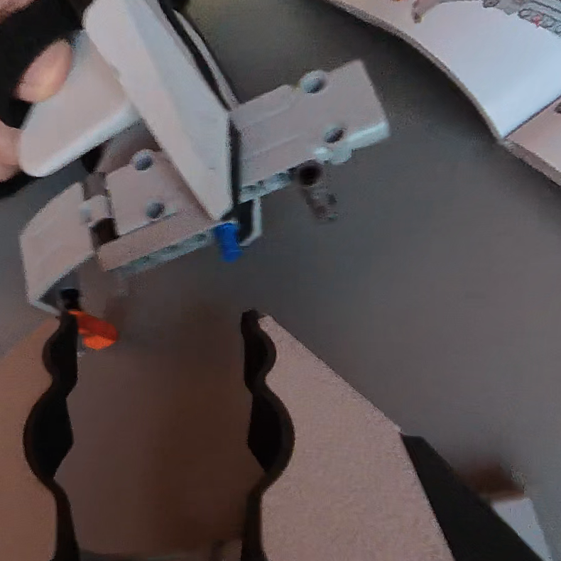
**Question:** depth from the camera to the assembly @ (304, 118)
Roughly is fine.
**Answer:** 149 millimeters

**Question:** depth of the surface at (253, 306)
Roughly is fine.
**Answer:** 183 millimeters

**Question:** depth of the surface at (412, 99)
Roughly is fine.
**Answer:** 193 millimeters

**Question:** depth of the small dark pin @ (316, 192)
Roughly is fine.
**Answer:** 148 millimeters

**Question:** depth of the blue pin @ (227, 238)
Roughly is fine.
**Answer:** 149 millimeters

